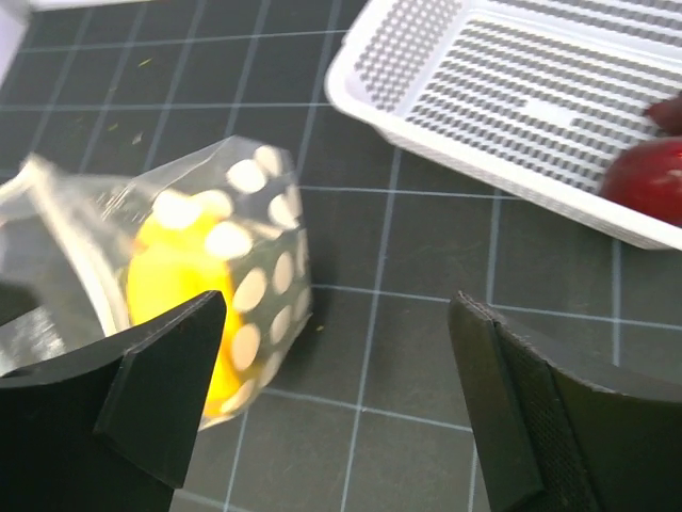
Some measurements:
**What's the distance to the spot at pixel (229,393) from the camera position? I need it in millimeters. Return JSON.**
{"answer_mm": 280}

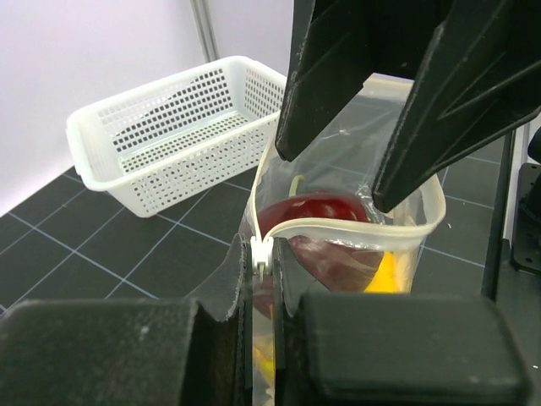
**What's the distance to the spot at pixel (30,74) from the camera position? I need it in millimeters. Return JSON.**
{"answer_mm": 556}

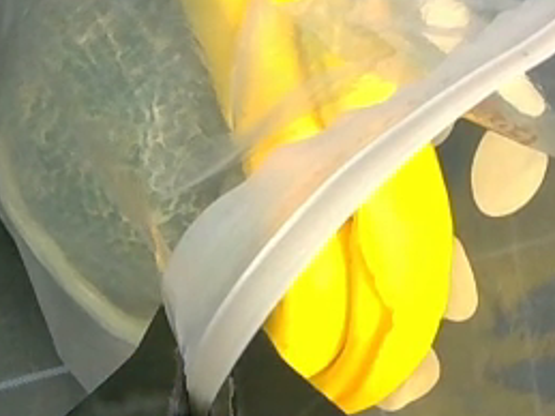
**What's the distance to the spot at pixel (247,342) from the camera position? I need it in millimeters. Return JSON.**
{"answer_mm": 105}

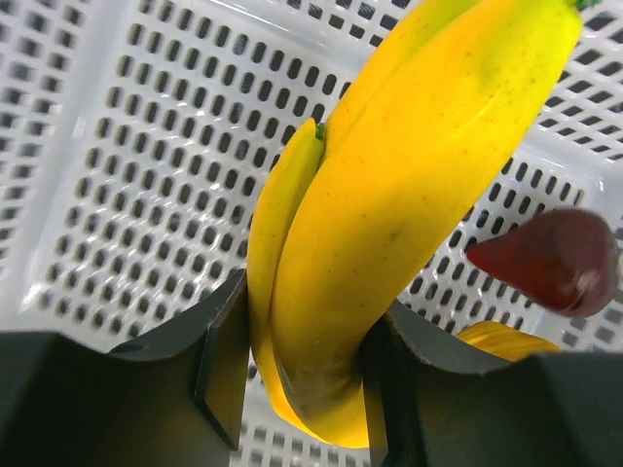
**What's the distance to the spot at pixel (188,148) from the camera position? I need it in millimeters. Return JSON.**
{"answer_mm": 188}

